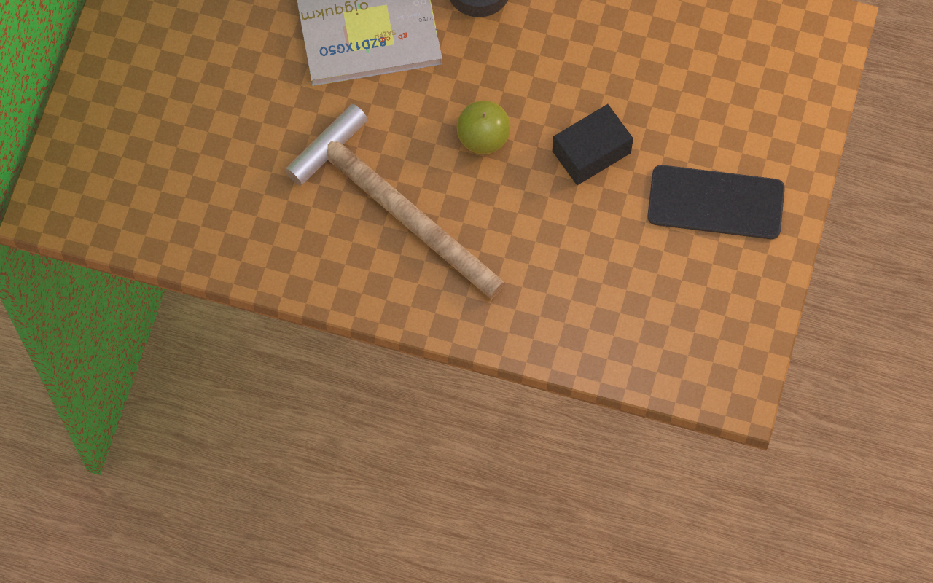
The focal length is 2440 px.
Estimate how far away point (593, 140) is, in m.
2.767
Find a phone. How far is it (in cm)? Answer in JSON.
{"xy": [716, 202], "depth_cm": 277.9}
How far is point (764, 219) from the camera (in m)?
2.771
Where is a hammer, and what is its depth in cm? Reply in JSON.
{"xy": [388, 197], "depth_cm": 276.2}
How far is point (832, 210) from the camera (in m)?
3.797
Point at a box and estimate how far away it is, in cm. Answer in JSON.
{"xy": [592, 144], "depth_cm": 276.5}
